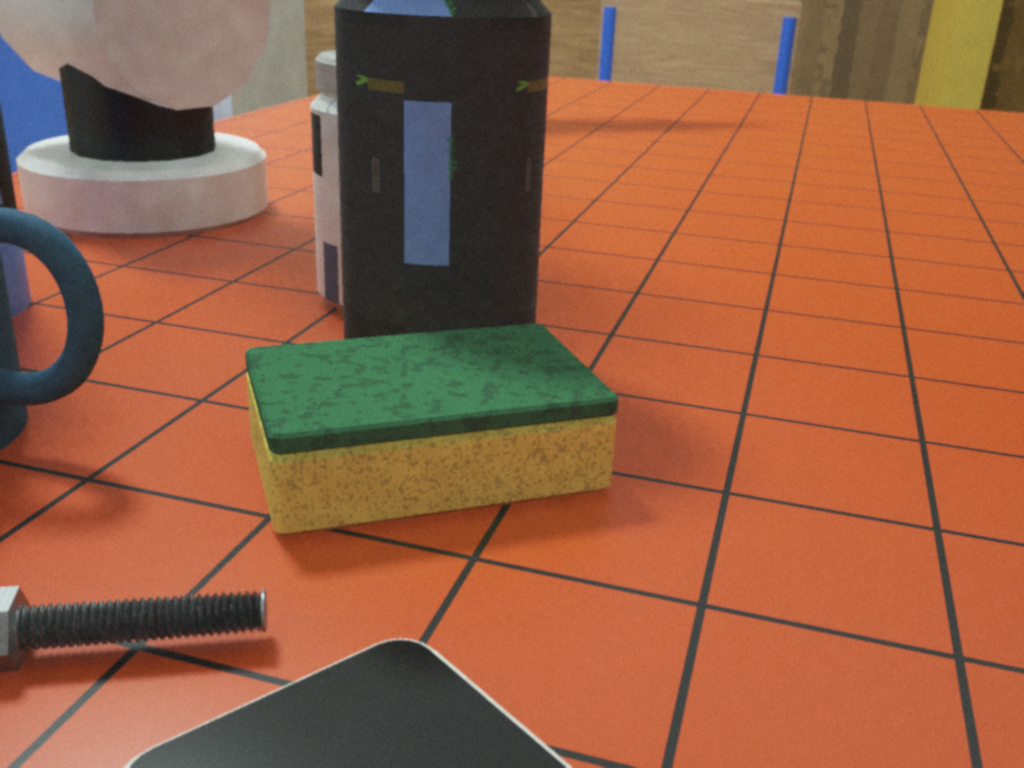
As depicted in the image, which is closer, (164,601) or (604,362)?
(164,601)

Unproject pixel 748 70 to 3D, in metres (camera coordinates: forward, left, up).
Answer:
(2.146, -0.505, 0.669)

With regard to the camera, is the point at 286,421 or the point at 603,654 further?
the point at 286,421

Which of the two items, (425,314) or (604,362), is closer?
(425,314)

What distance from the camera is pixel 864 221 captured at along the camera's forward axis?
0.621m

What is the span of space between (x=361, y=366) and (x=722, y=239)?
0.325 m

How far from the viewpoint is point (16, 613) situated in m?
0.215

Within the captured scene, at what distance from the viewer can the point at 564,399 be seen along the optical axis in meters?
0.283

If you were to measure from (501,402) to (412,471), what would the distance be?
31 mm

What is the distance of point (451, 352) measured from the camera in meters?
0.312

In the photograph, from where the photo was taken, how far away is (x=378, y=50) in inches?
12.43

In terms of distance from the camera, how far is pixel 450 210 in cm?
33.2

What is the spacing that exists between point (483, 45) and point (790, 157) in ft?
1.822

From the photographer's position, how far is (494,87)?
320 millimetres

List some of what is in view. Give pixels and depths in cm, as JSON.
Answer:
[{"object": "sponge", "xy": [424, 425], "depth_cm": 26.8}]

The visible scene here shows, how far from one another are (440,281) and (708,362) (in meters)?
0.119

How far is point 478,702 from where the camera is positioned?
201mm

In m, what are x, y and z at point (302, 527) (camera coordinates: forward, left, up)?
(0.268, 0.056, -0.038)
